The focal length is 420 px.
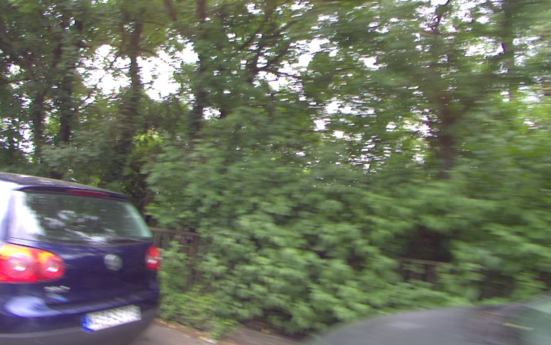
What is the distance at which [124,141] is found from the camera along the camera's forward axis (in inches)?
266

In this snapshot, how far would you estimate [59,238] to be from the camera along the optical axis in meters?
2.76

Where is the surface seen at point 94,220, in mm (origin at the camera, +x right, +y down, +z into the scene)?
(-1610, 396, 3527)

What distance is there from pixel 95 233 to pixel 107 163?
271cm

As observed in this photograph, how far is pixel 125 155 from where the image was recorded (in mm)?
6787

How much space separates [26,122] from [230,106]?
12.9 feet

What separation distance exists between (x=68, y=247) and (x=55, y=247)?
0.09 meters

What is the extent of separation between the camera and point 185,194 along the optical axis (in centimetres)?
493

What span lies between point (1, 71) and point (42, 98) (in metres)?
1.28

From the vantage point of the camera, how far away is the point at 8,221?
2.60 metres

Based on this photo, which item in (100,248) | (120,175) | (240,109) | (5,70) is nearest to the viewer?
(100,248)

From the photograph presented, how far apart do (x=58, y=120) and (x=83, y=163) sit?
167cm

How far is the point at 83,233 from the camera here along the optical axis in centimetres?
342

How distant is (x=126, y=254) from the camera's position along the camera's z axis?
3.14 meters

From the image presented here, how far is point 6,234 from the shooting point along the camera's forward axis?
259 centimetres

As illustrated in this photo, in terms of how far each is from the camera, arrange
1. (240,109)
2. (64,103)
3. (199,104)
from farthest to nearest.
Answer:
(64,103), (199,104), (240,109)

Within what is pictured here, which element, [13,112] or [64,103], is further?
[64,103]

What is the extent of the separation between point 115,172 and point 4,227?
4.19 m

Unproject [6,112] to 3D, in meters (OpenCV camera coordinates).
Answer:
(-4.63, -0.99, 6.89)

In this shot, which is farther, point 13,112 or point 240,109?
point 13,112

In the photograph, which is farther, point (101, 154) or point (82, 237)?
point (101, 154)

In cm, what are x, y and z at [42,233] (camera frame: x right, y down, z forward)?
(-181, 44, 305)

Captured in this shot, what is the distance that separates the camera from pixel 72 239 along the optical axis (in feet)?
9.46
